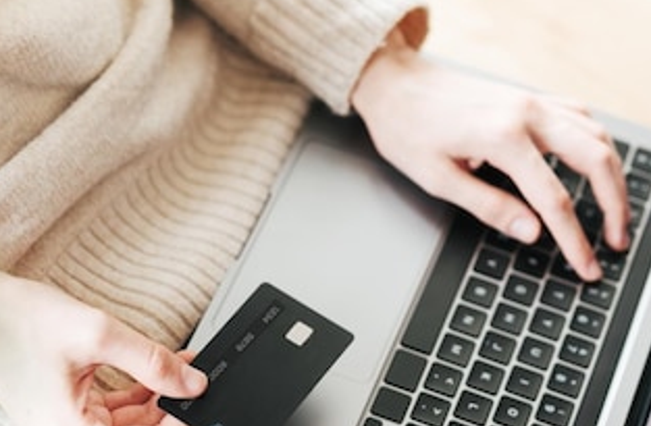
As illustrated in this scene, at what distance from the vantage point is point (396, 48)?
0.71 metres

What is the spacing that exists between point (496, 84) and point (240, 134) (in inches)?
6.1

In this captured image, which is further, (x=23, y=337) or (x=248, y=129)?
(x=248, y=129)

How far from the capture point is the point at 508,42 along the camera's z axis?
0.85 meters

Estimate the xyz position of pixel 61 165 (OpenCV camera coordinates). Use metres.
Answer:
(-0.14, -0.02, 0.61)

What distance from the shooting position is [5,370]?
0.54m

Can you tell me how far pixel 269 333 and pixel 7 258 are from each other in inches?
5.4

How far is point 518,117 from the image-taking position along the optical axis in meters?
0.66

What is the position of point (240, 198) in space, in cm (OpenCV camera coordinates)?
(-5, -1, 68)

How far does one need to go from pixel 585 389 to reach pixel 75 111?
0.31 metres

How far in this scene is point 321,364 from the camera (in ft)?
1.96

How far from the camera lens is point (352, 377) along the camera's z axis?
2.05 ft

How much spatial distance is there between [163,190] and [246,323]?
0.11 metres

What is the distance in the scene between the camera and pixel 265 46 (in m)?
0.71

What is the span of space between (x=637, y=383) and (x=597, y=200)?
0.35 feet

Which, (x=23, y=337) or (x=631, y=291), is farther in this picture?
(x=631, y=291)

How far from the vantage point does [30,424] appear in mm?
555

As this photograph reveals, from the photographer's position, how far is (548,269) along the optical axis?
668 millimetres

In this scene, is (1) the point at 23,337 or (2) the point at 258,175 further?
(2) the point at 258,175

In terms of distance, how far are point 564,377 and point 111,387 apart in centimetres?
24

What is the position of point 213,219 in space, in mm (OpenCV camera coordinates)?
(-63, 4, 666)
